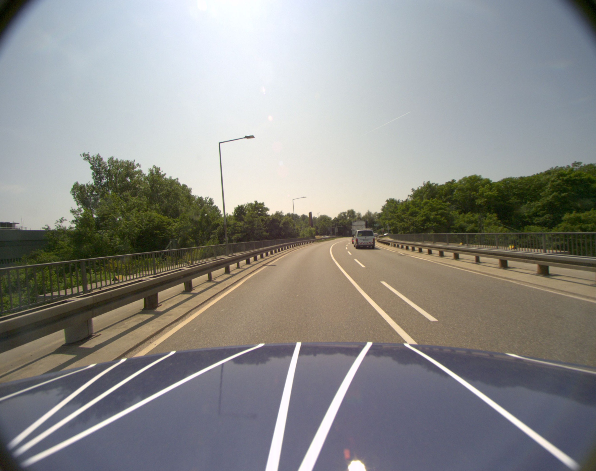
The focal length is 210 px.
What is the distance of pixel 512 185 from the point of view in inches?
2337

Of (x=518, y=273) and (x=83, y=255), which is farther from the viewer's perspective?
(x=83, y=255)

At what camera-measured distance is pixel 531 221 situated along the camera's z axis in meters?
51.4

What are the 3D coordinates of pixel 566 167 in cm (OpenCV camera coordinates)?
(7311, -1928, 5728)

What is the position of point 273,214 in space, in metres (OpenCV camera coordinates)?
(-5.08, -4.65, 42.09)

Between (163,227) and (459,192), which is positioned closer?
(163,227)

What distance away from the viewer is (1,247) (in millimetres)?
62718

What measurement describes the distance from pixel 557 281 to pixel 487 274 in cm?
161

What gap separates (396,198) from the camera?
244ft

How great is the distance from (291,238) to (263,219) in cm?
783

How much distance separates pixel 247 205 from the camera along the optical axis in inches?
1611

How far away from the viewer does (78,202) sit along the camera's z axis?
53.0 m

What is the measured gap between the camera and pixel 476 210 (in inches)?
2535

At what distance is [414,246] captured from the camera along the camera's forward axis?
14.4m

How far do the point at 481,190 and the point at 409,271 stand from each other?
64.0m

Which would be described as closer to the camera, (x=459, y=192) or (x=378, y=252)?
(x=378, y=252)

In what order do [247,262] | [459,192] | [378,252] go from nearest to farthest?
[247,262]
[378,252]
[459,192]

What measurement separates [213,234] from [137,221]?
1288 centimetres

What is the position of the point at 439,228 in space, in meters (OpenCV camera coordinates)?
(30.84, -2.13, 46.16)

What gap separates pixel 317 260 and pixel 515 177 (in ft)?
248

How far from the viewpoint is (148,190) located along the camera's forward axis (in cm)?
5337

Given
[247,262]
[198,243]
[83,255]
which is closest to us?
[247,262]

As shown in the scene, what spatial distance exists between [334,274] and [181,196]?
2813 inches
